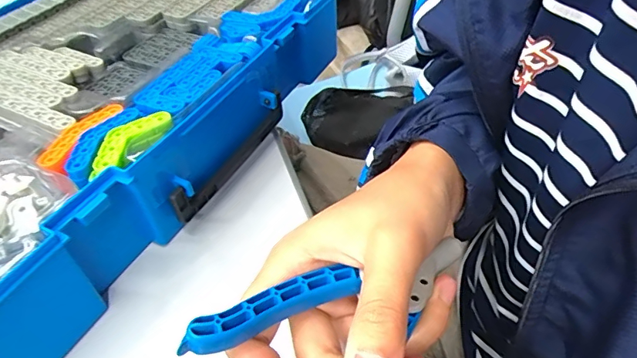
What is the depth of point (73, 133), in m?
0.268
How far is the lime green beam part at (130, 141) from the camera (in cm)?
26.6
